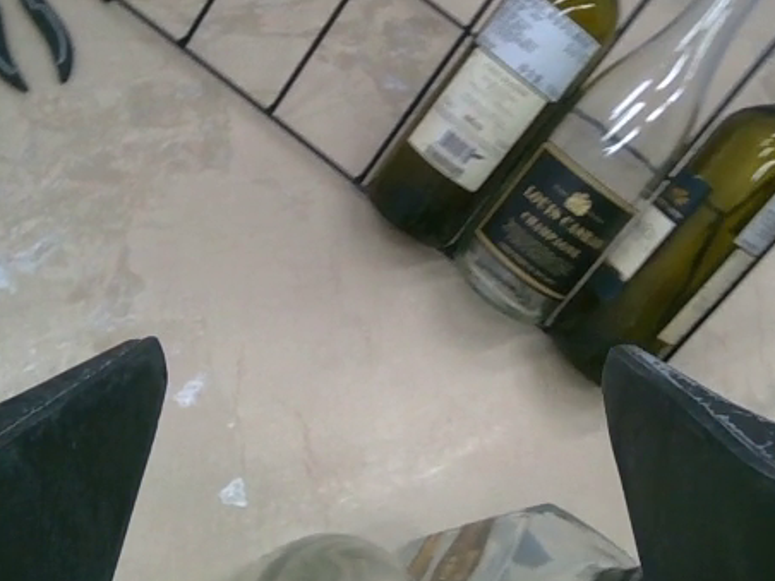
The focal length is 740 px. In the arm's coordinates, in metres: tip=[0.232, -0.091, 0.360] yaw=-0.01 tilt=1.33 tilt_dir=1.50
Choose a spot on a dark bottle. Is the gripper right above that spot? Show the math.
Dark bottle: at (503, 96)
Spot straight below the gripper: (254, 532)
Offset right in the image ~ 0.120 m
Offset up in the image ~ 0.252 m
Image right, in the arm's axes = (cos(yaw), sin(yaw)) = (cos(-0.01), sin(-0.01)) = (1.000, -0.010)
Image up, in the arm's axes = (-sin(yaw), cos(yaw)) = (0.010, 1.000)
Move = offset right * image right + offset up * image up = 0.120 * (1.000, -0.010) + 0.252 * (0.010, 1.000) = (0.123, 0.251) m
Target = tip + move = (0.232, -0.091) + (0.123, 0.251) = (0.355, 0.160) m
Distance to move = sqrt(0.123**2 + 0.251**2) = 0.280 m
Lined up (within 0.02 m)? 0.280 >= 0.02, so no
